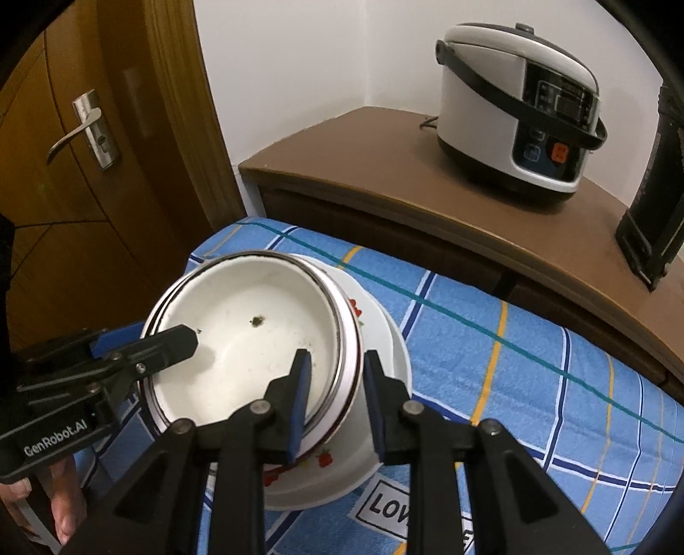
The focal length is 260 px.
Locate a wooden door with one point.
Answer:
(86, 128)

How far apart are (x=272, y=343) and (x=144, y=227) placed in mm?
448

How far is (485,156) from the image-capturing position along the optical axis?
21.4 cm

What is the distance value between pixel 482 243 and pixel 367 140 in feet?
0.816

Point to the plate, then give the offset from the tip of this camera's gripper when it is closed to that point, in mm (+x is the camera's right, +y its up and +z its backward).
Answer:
[386,341], offset (32, 5, -34)

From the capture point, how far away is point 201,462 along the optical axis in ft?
0.199

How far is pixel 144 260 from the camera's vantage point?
43.3 cm

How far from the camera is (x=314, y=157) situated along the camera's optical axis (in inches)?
12.52

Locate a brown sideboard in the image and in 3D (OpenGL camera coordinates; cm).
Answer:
(384, 162), at (6.4, 16.5, -29.9)

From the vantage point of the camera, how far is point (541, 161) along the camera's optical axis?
0.176 m

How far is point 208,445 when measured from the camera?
63mm

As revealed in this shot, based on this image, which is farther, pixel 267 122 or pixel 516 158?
pixel 267 122

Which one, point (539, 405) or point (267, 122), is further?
point (267, 122)

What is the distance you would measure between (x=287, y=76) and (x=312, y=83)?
68mm

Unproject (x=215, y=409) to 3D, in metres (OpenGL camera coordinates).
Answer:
(-0.070, -0.070, -0.132)

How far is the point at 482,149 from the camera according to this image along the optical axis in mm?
211

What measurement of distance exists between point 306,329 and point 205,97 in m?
0.297

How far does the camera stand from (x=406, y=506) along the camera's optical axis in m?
0.123

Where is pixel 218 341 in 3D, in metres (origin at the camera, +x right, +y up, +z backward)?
(-0.074, -0.032, -0.153)

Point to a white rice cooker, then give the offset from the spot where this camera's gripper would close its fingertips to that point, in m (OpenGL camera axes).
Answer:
(512,106), offset (0.162, 0.206, -0.021)

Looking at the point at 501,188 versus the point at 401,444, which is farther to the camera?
the point at 501,188
